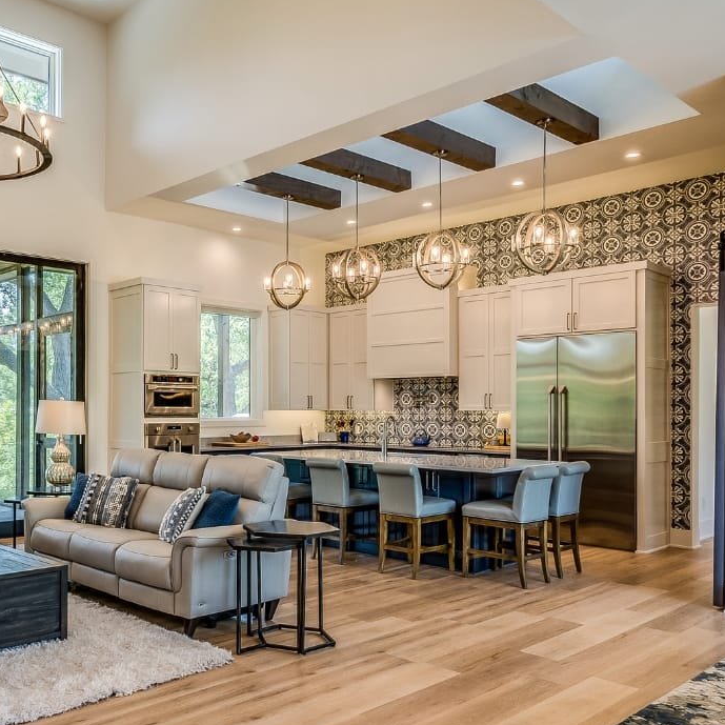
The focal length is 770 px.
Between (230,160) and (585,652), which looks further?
(230,160)

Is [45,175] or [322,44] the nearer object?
[322,44]

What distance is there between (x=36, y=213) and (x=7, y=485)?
2.64 meters

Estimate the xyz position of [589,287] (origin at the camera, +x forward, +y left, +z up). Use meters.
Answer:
(7.13, -2.11, 0.69)

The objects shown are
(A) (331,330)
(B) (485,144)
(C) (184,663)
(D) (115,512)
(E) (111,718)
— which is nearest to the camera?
(E) (111,718)

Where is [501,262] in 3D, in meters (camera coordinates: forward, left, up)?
(8.47, -1.53, 1.10)

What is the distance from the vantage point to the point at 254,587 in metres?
4.37

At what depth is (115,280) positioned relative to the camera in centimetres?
810

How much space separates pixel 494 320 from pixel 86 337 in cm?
421

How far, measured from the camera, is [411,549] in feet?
18.5

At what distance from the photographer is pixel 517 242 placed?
5517 mm

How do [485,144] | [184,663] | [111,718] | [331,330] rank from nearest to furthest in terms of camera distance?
[111,718], [184,663], [485,144], [331,330]

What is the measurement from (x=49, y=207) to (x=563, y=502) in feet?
18.4

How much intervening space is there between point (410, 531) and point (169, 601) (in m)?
2.11

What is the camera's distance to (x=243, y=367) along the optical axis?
30.8 ft

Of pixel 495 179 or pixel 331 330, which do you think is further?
pixel 331 330

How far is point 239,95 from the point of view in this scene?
6507mm

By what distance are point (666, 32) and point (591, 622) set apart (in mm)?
3386

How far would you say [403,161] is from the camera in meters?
7.22

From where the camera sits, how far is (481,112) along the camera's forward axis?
6256mm

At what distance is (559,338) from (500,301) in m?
0.97

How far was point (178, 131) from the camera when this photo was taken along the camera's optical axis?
23.4 ft

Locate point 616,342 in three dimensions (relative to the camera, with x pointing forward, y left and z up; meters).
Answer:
(6.90, -2.28, 0.18)
